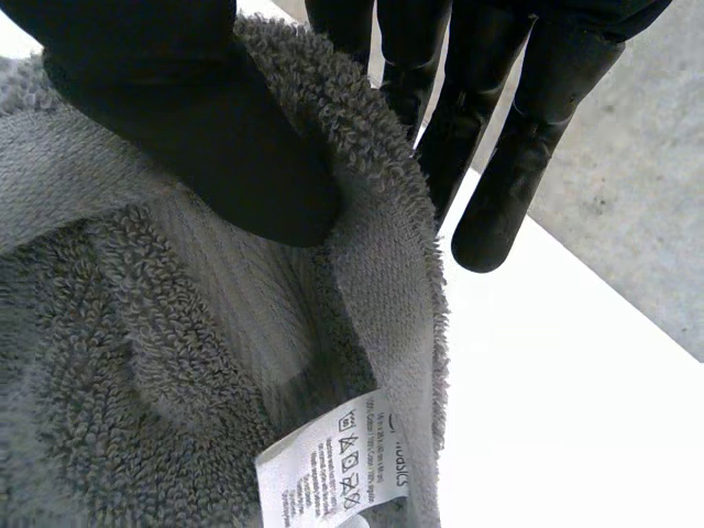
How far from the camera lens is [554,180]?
598 mm

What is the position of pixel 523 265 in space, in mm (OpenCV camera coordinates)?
(203, 6, 502)

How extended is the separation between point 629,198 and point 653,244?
0.219 feet

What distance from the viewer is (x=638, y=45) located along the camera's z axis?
1.662 ft

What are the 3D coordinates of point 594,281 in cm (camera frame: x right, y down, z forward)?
(32.8, 2.8, 57.4)

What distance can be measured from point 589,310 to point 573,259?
0.109 metres

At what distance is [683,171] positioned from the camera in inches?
20.24

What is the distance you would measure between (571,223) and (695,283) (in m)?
0.161

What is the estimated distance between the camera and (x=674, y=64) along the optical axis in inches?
19.39

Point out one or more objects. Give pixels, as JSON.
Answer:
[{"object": "white care label", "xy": [330, 468]}]

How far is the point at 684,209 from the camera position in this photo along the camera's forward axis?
0.523 m

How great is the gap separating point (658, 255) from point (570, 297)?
0.153 m

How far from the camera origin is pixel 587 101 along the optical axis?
55.0 cm

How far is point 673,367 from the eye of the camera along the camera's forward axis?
1.665ft

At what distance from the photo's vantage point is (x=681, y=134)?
19.93 inches
